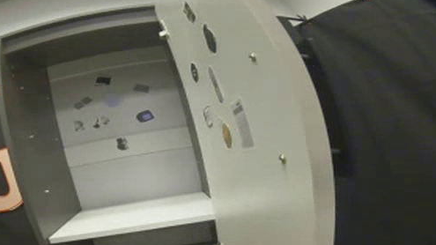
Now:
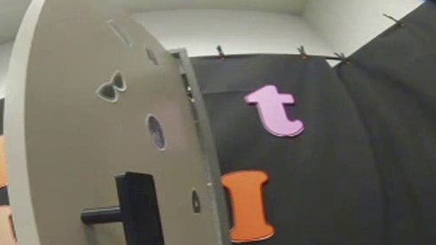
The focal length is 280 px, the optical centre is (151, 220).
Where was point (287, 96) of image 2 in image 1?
hidden
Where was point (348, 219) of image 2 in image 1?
hidden
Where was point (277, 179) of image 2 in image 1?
hidden
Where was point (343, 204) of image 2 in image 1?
hidden
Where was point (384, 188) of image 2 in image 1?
[344, 128]
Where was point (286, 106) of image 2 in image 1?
hidden
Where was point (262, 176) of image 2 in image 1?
hidden
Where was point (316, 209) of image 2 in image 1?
hidden
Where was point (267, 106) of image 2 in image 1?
hidden
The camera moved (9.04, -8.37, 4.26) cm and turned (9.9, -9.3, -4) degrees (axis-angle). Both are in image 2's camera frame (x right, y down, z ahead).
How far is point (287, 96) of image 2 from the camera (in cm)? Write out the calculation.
Match in image 1: hidden, so can't triangulate
Depth by eye ≈ 90.0 cm
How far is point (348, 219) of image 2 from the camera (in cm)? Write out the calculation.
Match in image 1: hidden, so can't triangulate
Depth by eye ≈ 84.9 cm
